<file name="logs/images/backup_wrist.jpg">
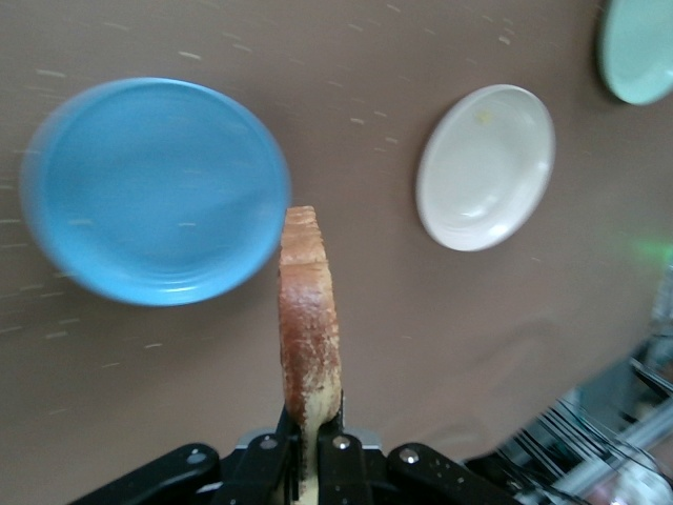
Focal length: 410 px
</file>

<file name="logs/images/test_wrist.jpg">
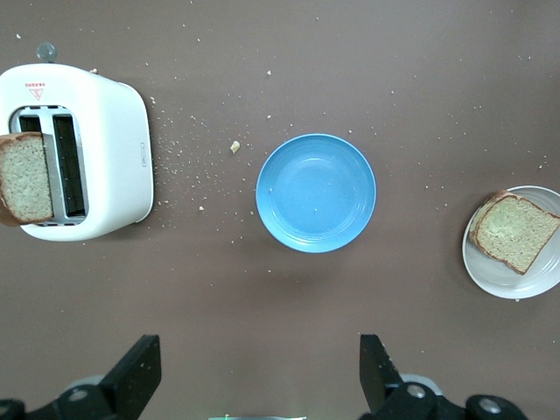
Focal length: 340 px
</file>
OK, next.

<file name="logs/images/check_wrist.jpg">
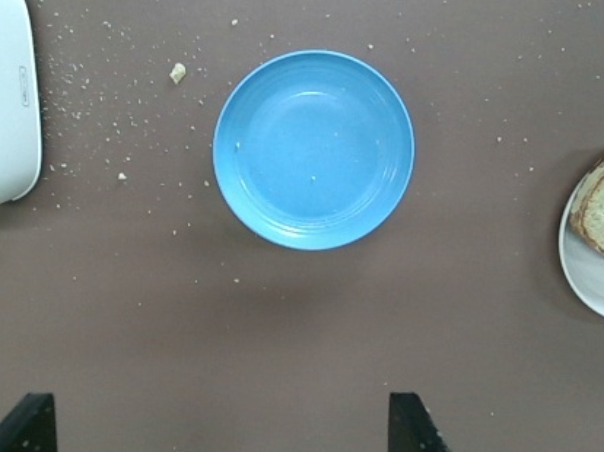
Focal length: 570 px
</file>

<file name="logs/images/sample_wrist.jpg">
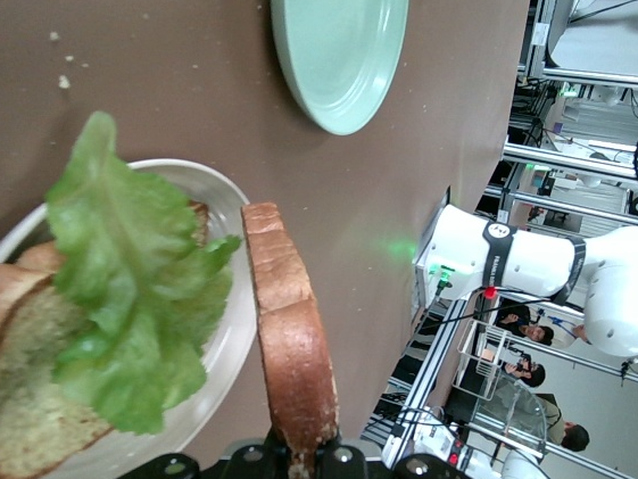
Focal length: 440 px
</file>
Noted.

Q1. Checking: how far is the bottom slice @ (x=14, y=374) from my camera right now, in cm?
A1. The depth is 17.1 centimeters.

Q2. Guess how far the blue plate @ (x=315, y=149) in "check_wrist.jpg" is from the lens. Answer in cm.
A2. Somewhere near 57.3 centimeters.

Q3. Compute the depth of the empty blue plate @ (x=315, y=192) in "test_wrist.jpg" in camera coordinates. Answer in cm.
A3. Somewhere near 57.7 centimeters.

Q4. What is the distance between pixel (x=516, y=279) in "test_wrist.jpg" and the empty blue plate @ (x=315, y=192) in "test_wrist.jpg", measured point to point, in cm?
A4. My estimate is 38.7 centimeters.

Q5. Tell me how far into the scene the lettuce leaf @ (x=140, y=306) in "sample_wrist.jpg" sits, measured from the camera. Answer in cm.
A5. I'd estimate 20.5 centimeters.

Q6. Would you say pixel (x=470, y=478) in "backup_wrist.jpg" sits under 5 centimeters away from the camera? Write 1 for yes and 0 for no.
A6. 0

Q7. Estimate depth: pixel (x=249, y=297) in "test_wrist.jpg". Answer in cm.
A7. 62.0 centimeters from the camera.

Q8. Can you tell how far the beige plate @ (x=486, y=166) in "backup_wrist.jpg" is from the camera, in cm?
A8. Somewhere near 49.0 centimeters.

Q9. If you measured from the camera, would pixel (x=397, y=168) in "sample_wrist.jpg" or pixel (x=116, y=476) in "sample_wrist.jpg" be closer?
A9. Pretty sure it's pixel (x=116, y=476) in "sample_wrist.jpg".

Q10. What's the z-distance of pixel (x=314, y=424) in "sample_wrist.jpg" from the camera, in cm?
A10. It's about 11.9 centimeters away.

